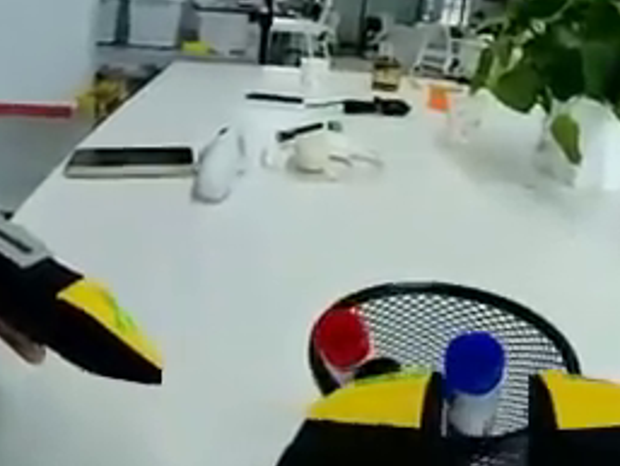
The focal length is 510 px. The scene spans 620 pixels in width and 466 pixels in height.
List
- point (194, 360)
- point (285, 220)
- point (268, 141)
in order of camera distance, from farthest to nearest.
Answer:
1. point (268, 141)
2. point (285, 220)
3. point (194, 360)

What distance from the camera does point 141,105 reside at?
0.917 m

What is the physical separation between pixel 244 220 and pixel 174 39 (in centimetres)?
210.6

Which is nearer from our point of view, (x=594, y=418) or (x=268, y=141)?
(x=594, y=418)

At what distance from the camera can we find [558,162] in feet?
2.311

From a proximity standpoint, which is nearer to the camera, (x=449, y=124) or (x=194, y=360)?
(x=194, y=360)

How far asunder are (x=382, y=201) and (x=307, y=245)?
0.141 meters

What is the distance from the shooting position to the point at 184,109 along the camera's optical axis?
90.2 centimetres

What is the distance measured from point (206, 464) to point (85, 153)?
0.486 m

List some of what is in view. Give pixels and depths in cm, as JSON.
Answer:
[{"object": "blue-capped marker", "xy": [471, 380], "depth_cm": 11.0}, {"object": "red-capped marker", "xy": [341, 339], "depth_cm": 13.6}]

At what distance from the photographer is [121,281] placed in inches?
14.66

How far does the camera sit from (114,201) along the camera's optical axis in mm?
505

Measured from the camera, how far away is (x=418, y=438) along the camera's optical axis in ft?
0.269

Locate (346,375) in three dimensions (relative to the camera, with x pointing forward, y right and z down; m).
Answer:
(0.135, 0.008, 0.039)

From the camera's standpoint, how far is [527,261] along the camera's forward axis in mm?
439

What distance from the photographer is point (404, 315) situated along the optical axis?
199 mm

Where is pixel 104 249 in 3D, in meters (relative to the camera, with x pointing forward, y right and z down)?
(0.411, -0.177, 0.020)

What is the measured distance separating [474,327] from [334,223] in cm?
31.6
